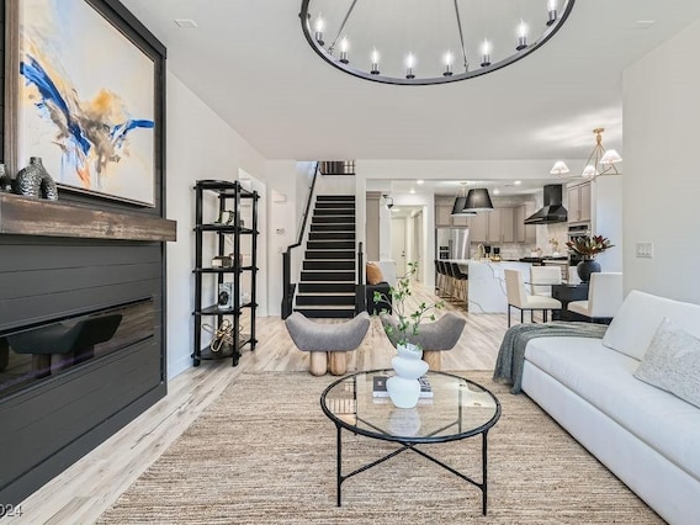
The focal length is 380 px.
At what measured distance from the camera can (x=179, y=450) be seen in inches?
88.9

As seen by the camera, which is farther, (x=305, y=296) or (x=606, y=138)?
(x=305, y=296)

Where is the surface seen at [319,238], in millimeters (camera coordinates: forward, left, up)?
(8541, 677, 538)

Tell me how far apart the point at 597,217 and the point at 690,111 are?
14.3ft

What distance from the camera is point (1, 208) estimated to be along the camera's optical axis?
1566 mm

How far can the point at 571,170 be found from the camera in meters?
6.68

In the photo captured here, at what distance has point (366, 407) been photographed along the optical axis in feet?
6.52

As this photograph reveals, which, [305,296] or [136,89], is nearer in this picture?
[136,89]

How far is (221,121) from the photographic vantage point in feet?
15.2

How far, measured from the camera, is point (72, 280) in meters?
2.12

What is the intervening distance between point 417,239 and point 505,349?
30.2 feet

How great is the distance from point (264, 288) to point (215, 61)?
415cm

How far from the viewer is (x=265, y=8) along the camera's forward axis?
2.50 m

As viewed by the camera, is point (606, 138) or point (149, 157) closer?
point (149, 157)

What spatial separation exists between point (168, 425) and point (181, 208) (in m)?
2.00

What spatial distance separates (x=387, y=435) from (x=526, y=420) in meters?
1.51

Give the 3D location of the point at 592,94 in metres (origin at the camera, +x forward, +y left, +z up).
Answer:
(3.96, -2.50, 1.74)

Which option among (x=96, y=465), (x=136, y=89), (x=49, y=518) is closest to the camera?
(x=49, y=518)

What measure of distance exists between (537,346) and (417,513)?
176 centimetres

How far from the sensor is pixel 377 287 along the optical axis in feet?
21.6

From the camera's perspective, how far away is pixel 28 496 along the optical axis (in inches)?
71.7

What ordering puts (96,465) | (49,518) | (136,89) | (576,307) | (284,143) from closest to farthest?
1. (49,518)
2. (96,465)
3. (136,89)
4. (576,307)
5. (284,143)

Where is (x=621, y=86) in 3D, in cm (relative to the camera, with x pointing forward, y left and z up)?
(375, -265, 172)
